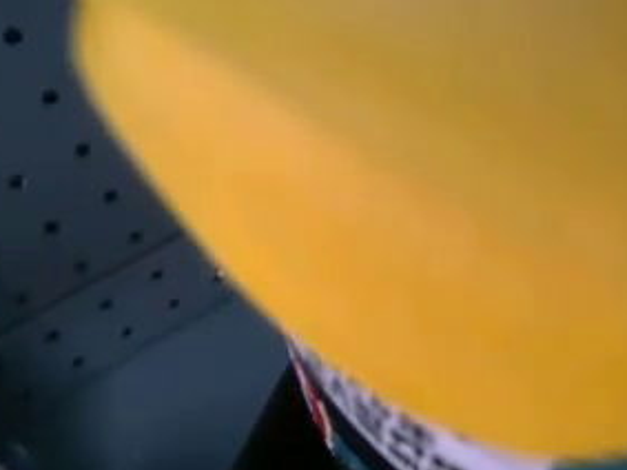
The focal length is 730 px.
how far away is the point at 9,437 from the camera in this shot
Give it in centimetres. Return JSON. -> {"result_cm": 31.8}
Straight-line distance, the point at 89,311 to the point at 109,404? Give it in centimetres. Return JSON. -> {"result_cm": 4.7}
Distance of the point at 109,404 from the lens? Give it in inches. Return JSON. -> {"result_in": 13.6}
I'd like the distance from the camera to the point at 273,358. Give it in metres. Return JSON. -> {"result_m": 0.349}
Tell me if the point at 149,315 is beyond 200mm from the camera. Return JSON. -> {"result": true}
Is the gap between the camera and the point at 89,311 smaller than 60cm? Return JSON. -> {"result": true}
